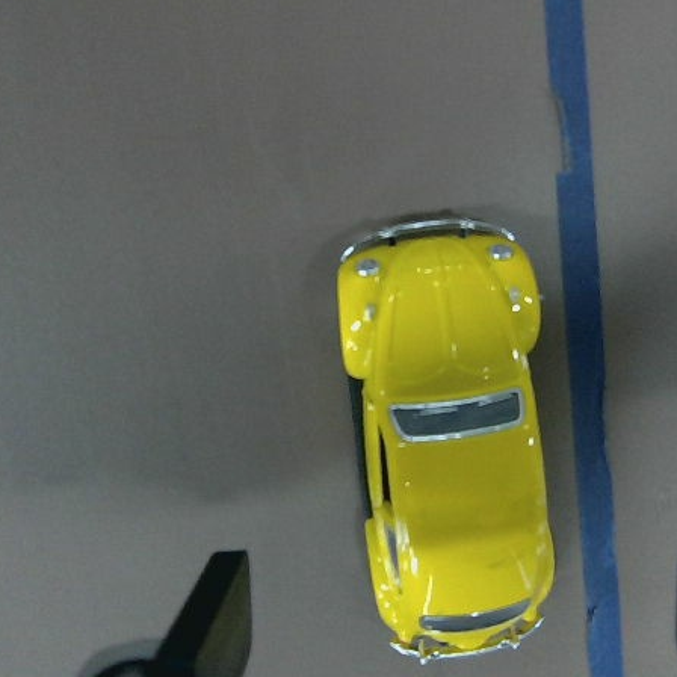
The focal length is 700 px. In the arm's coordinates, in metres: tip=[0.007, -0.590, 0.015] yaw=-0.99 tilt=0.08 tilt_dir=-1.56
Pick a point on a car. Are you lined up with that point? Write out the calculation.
Car: at (438, 299)
Spot straight below the gripper: (458, 568)
Gap right in the image ~ -0.003 m
Gap up in the image ~ 0.062 m
Image right, in the arm's axes = (cos(yaw), sin(yaw)) = (cos(-0.99), sin(-0.99)) = (0.549, -0.836)
Image up, in the arm's axes = (-sin(yaw), cos(yaw)) = (0.836, 0.549)
Move = gap right * image right + gap up * image up = -0.003 * (0.549, -0.836) + 0.062 * (0.836, 0.549) = (0.050, 0.037) m
New position = tip + move = (0.007, -0.590) + (0.050, 0.037) = (0.057, -0.553) m
Length of the move = sqrt(0.050**2 + 0.037**2) = 0.062 m
Lined up (within 0.02 m)? 0.062 >= 0.02, so no
